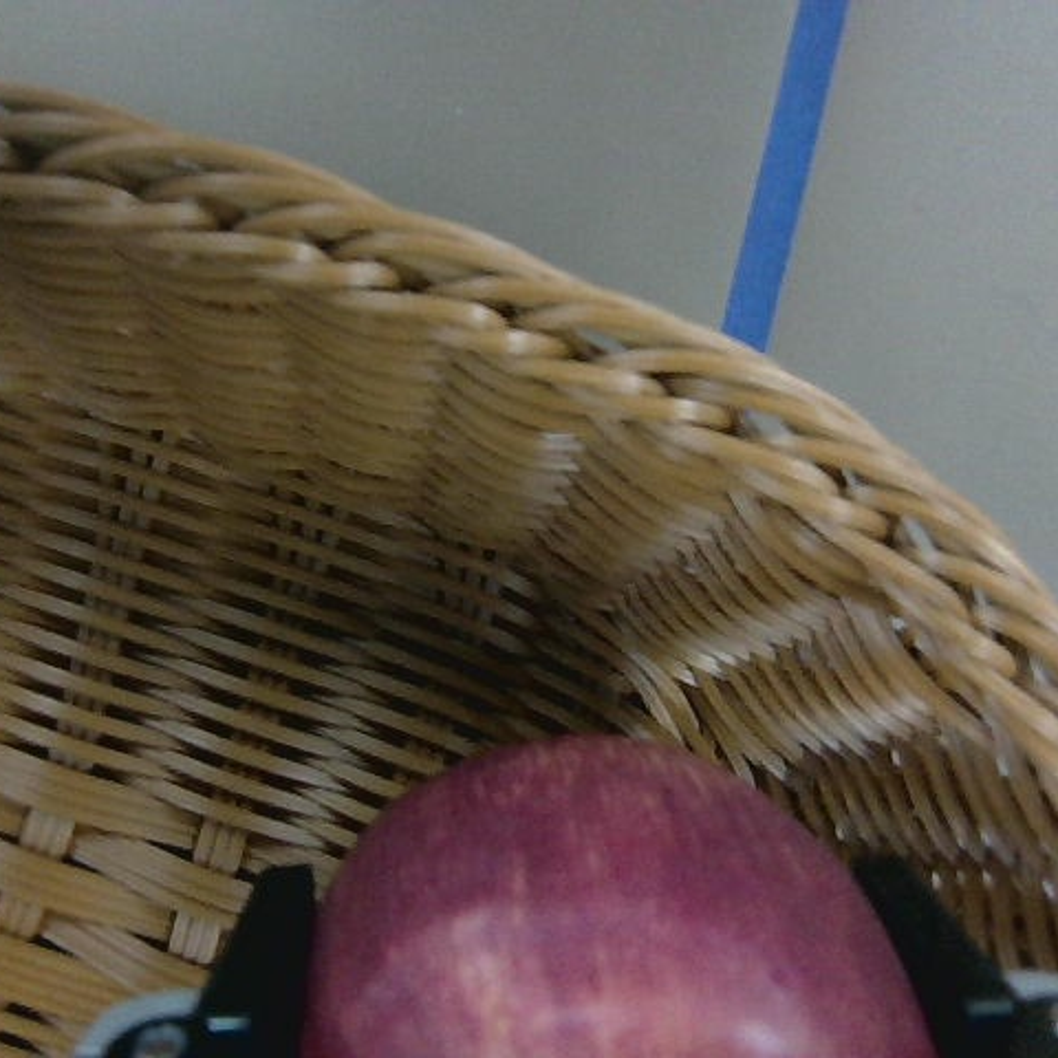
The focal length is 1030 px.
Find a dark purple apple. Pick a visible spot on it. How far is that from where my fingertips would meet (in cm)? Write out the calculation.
Where the fingertips would meet: pixel (578, 898), depth ≈ 16.0 cm
Dark purple apple: pixel (583, 893), depth ≈ 11.3 cm
Ahead = object depth − fingertip depth = 11.3 − 16.0 = -4.7 cm
Right of the fingertips ≈ -0.3 cm
Down from the fingertips ≈ -1.7 cm
Total distance = √(ahead² + right² + down²) = √((-4.7)² + (-0.3)² + (-1.7)²) = 5.0 cm
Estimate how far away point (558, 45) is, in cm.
20.8
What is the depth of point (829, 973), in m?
0.110
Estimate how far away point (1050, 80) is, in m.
0.211
